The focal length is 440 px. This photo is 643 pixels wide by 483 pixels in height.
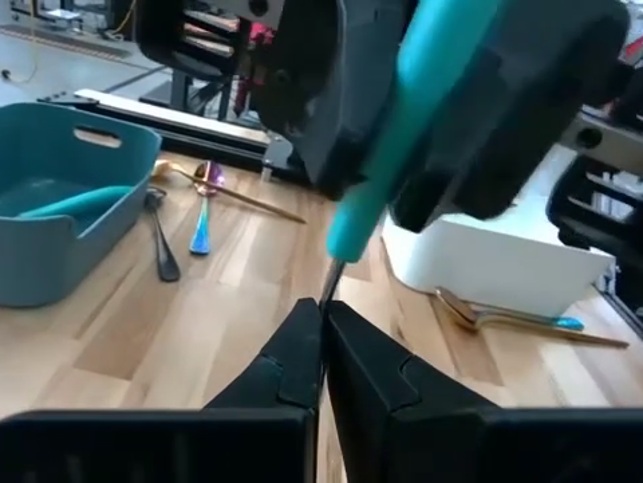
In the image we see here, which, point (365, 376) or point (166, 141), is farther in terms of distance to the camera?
point (166, 141)

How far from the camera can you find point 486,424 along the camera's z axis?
0.127 ft

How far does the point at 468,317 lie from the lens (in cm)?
40.2

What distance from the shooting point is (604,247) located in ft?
0.488

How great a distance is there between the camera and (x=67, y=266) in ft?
0.917

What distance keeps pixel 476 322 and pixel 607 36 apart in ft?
1.098

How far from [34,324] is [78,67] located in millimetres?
4094

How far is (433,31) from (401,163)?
2.3 cm

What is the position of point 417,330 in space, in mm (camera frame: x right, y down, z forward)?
(82, 77, 382)

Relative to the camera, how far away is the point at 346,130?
0.229 feet

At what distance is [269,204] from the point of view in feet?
1.682

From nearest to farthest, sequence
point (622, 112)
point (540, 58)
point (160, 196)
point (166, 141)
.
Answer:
point (540, 58) < point (622, 112) < point (160, 196) < point (166, 141)

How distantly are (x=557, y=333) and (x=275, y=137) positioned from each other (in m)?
0.441

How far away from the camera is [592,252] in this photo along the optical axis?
406 millimetres

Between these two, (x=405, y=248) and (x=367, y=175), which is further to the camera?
(x=405, y=248)

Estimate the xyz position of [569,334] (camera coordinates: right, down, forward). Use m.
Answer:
(0.239, 0.090, 0.436)

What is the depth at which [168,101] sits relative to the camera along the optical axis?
200.9cm

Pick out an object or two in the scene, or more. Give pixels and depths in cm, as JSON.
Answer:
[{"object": "teal-handled utensil", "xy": [397, 148], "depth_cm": 8.2}]
